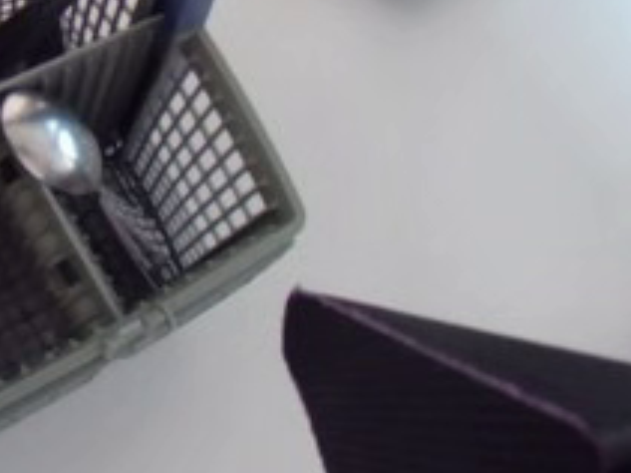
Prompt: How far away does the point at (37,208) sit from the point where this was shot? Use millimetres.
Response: 184 mm.

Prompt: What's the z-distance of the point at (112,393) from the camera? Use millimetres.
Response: 270 mm.

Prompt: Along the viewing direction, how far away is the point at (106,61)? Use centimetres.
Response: 19.2 cm.

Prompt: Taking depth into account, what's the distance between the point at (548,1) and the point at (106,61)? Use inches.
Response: 14.6 in.

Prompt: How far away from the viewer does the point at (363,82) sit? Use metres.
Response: 0.361 m.

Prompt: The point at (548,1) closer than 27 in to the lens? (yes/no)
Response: Yes.

